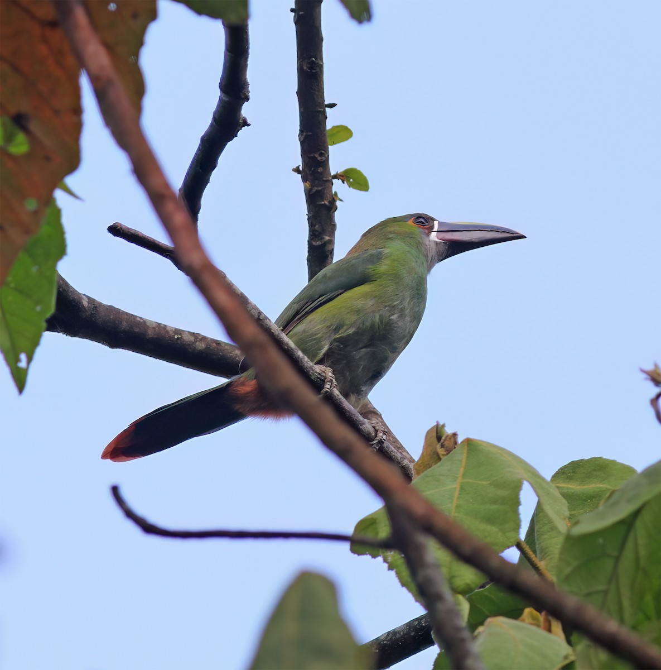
Could you estimate how far the green bird is from the camera? 77.2 cm
Could you check which is nearer to the camera, the point at <314, 205> or the point at <51, 146>? the point at <51, 146>
Straight-line distance, the point at <312, 56> to the green bird located at <329, 328>? 19.0 cm
how much further is the point at <312, 56> than the point at <6, 3> from the cam 33.3 cm
